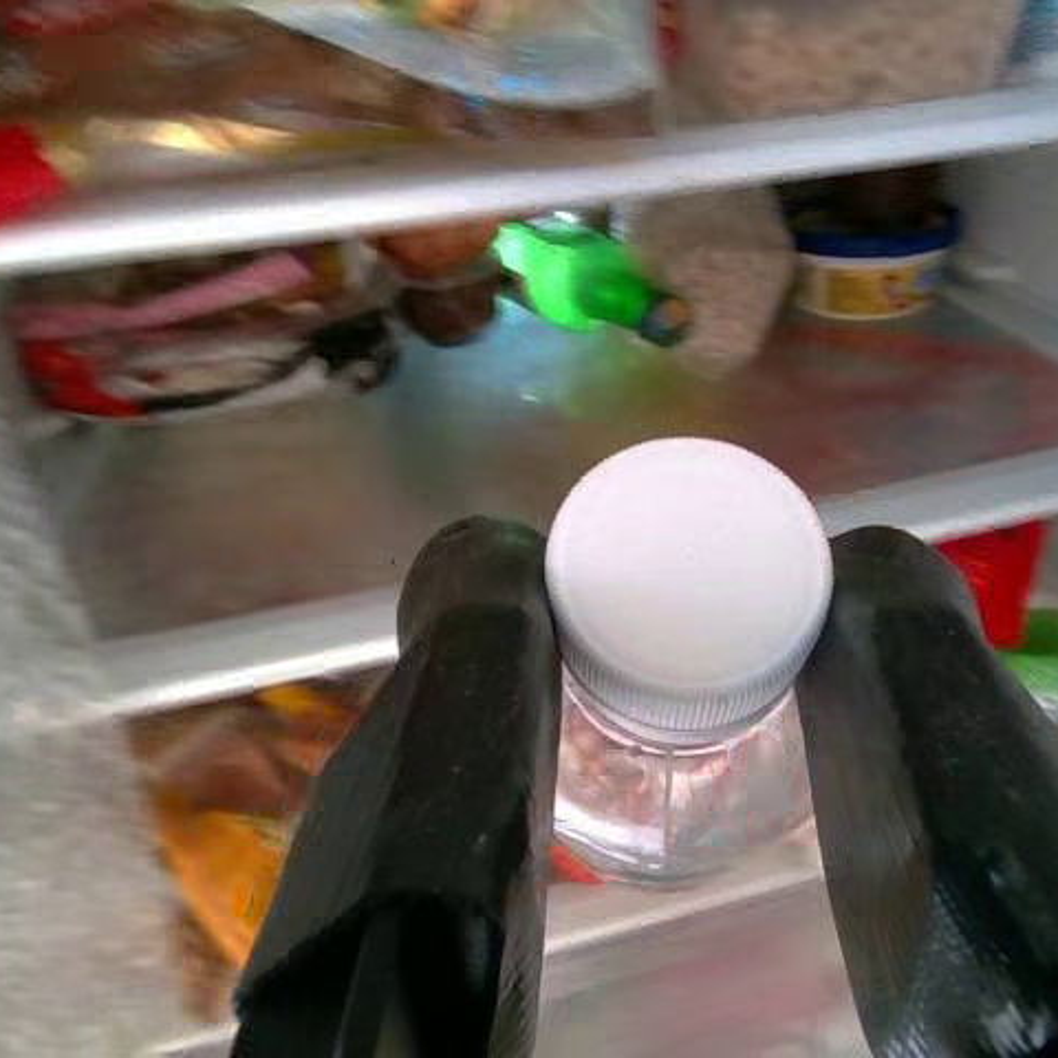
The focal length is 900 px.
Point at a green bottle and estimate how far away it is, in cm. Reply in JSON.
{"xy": [578, 276], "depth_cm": 55.3}
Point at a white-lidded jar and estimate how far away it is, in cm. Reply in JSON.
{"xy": [686, 549], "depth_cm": 8.9}
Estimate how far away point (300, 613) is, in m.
0.331
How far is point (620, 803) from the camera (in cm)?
11.8
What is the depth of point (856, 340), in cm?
54.0
